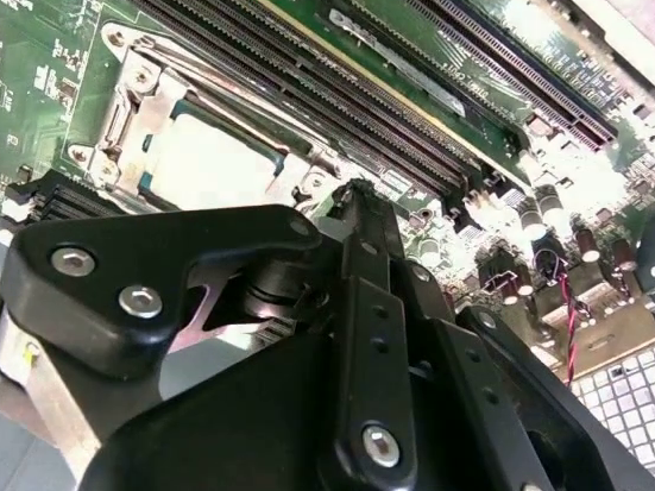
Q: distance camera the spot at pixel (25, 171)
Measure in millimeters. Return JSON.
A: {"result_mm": 198}
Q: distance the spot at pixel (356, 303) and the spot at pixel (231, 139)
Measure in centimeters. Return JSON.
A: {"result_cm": 9.6}
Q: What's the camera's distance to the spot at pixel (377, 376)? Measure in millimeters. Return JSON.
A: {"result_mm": 77}
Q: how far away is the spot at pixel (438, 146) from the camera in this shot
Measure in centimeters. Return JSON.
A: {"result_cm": 16.5}
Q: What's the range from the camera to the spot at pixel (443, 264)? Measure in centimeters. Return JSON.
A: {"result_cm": 20.7}
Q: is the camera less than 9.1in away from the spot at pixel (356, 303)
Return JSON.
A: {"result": true}
